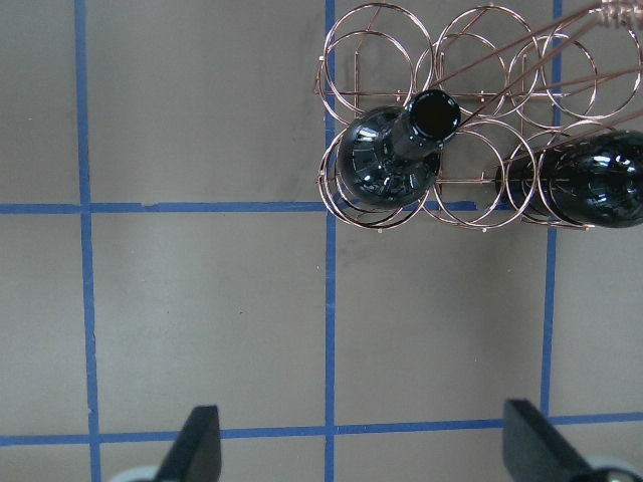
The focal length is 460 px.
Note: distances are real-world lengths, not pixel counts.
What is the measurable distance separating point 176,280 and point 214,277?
3.8cm

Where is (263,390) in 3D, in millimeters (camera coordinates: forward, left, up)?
(485, 67, -159)

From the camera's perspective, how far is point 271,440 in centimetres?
49.1

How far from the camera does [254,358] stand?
18.98 inches

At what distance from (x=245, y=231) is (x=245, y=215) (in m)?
0.016

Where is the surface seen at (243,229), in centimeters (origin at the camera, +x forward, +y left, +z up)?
(47.0, 8.5, 0.9)

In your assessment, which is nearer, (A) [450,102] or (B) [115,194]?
(A) [450,102]

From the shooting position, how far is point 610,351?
509 millimetres

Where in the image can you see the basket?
(483, 98)

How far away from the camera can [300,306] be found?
48.1 centimetres

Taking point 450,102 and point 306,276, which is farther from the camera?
point 306,276

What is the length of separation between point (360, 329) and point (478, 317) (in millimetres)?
128

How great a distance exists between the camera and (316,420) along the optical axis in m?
0.492

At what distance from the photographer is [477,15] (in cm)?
45.7

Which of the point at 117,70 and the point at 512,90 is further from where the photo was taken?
the point at 512,90

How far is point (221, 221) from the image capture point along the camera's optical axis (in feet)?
1.536

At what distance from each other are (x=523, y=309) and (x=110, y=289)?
43.1 centimetres

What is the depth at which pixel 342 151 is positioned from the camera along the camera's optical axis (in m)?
0.319
